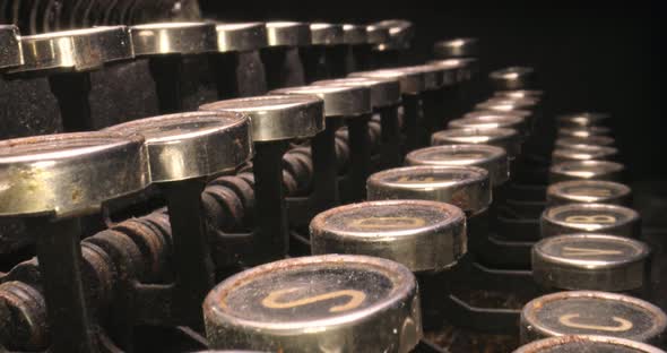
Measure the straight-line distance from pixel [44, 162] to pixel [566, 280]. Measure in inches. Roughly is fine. Around 2 inches, point to point.
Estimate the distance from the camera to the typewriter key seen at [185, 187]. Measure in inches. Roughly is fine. About 4 inches from the camera.
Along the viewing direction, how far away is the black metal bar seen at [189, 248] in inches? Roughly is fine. The depth is 4 inches.
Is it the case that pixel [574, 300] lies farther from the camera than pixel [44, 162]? Yes.
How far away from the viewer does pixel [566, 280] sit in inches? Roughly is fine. Pixel [566, 280] sits about 5 inches away.
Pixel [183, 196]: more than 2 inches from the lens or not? Yes.
